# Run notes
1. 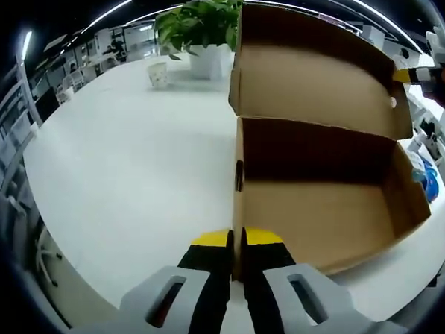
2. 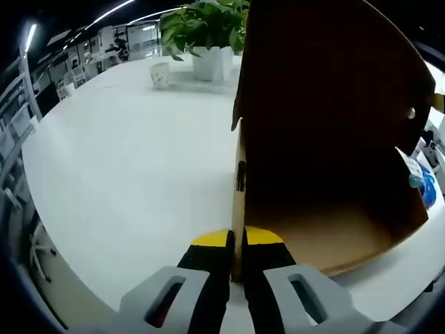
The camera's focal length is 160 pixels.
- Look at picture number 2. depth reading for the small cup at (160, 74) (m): 0.413
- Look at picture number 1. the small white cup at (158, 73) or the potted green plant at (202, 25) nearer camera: potted green plant
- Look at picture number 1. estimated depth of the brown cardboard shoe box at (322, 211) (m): 0.177
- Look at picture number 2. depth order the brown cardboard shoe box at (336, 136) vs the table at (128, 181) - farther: table
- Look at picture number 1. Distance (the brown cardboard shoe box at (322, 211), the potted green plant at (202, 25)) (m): 0.504
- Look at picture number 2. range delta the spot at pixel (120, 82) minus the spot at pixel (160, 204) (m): 0.375
